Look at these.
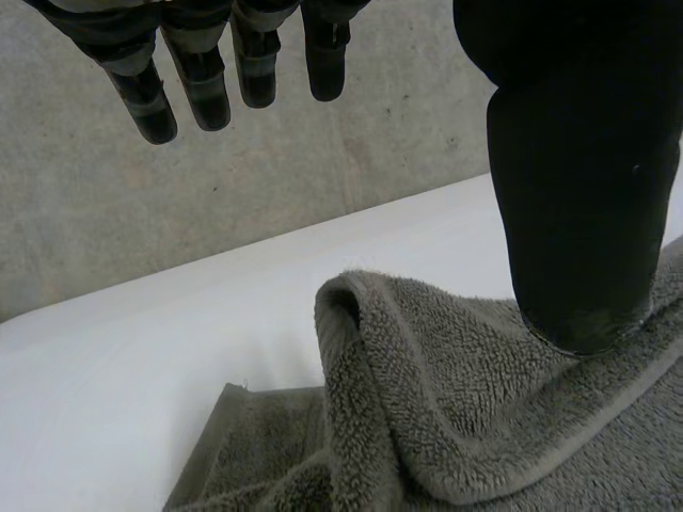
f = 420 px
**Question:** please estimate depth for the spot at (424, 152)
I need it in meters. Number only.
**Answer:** 0.740

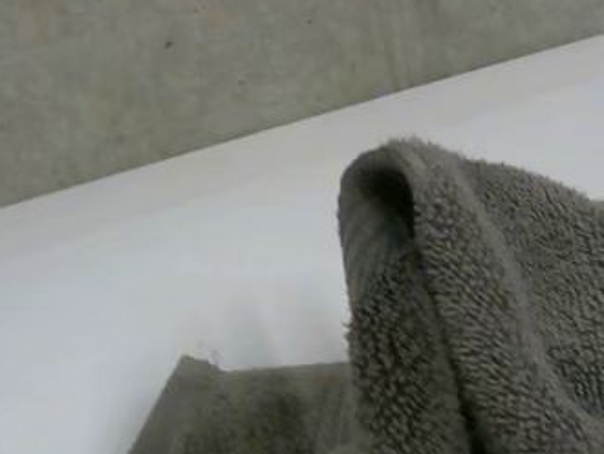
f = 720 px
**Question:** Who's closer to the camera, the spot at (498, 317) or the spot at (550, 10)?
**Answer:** spot at (498, 317)

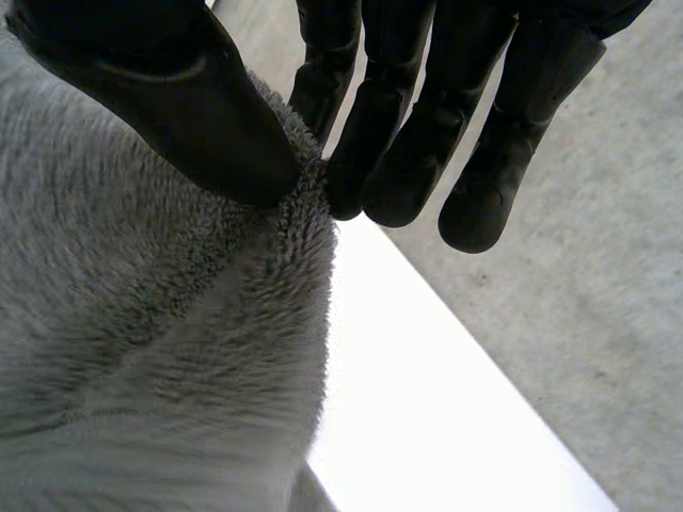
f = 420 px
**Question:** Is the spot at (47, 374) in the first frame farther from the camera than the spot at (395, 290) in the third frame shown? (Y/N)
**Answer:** N.

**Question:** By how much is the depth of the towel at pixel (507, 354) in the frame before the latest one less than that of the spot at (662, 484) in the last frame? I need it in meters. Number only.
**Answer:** 0.363

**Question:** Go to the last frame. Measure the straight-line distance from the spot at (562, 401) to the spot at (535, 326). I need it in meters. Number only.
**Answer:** 0.112

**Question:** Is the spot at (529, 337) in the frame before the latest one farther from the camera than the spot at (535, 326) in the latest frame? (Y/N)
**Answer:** N.

